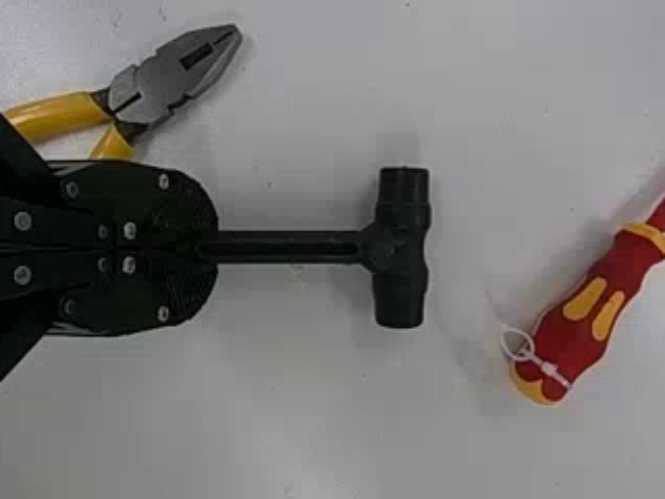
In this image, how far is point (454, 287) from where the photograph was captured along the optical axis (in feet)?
0.720

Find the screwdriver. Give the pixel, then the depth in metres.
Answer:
[584,312], 0.201 metres

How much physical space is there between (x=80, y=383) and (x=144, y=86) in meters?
0.134

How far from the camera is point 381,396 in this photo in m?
0.224

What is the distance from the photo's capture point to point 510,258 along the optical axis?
220mm

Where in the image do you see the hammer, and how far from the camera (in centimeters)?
(402, 248), 18.7 centimeters

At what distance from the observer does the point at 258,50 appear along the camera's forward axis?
0.195 meters

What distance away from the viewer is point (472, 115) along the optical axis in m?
0.208

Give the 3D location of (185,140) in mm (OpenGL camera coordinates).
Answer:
(-63, 47, -197)

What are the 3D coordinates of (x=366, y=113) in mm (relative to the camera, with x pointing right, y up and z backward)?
(16, 62, -203)

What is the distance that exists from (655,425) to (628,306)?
7.5 centimetres

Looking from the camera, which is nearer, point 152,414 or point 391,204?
point 391,204

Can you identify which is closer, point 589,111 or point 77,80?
point 77,80

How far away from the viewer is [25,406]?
20.8 centimetres

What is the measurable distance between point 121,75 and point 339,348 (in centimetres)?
15.0

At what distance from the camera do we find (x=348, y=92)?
0.201 metres

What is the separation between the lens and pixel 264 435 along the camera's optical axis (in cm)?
22.1

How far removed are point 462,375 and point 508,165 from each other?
4.24 inches
